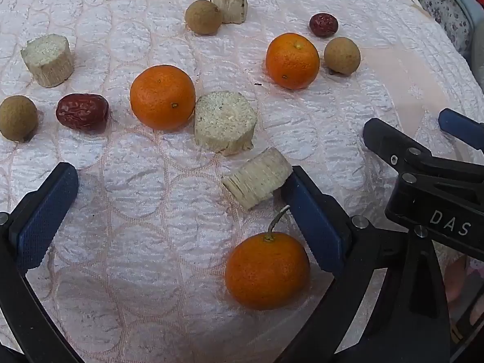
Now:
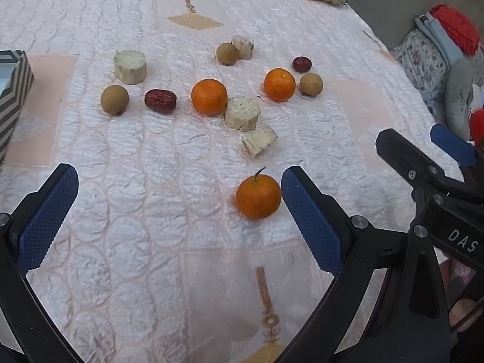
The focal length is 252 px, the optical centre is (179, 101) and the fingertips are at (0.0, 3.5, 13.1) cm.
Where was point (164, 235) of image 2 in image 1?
[87, 337]
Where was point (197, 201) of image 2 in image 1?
[136, 295]
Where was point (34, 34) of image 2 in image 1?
out of view
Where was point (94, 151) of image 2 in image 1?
out of view
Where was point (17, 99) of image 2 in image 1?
out of view
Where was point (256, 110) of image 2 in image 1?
[250, 116]
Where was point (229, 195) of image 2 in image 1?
[197, 282]
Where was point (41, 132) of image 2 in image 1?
out of view
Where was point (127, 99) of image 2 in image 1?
[35, 114]
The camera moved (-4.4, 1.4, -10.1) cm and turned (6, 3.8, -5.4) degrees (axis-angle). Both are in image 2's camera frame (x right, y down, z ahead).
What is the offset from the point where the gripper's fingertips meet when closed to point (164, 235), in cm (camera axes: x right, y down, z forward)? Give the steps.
In image 1: (87, 337)
Lens distortion: too large to triangulate
Estimated depth ~ 15.2 cm
Right of the camera ~ -1.0 cm
Down from the camera ~ 9.0 cm
Offset = (right, down, depth) - fingertips = (-1.0, 9.0, 15.2) - (0.0, 3.5, 13.1) = (-1.0, 5.5, 2.1) cm
Between the fingers? no
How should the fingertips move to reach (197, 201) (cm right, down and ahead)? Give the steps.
In image 1: (136, 295)
Lens distortion: too large to triangulate
Estimated depth ~ 17.1 cm
Right of the camera ~ 1.3 cm
Down from the camera ~ 7.2 cm
Offset = (right, down, depth) - fingertips = (1.3, 7.2, 17.1) - (0.0, 3.5, 13.1) = (1.3, 3.7, 4.0) cm
Between the fingers? no
